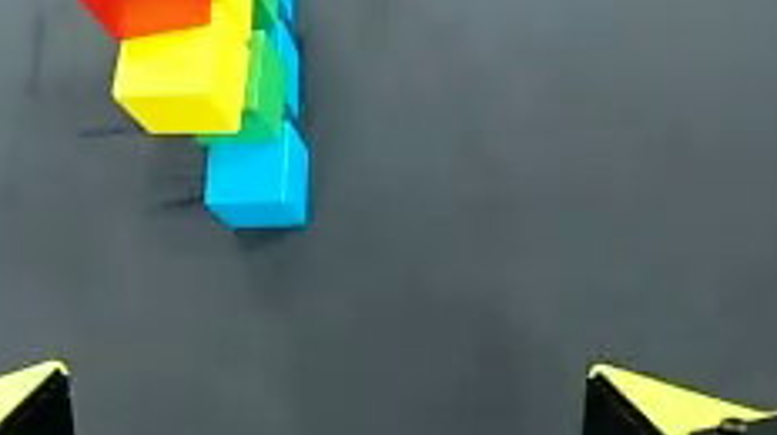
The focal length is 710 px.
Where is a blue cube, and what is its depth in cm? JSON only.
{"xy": [259, 179], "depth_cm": 24.1}
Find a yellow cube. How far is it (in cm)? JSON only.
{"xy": [175, 78], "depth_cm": 19.5}
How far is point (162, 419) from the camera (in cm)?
24.2
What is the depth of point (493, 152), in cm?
26.0
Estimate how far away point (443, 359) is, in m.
0.23
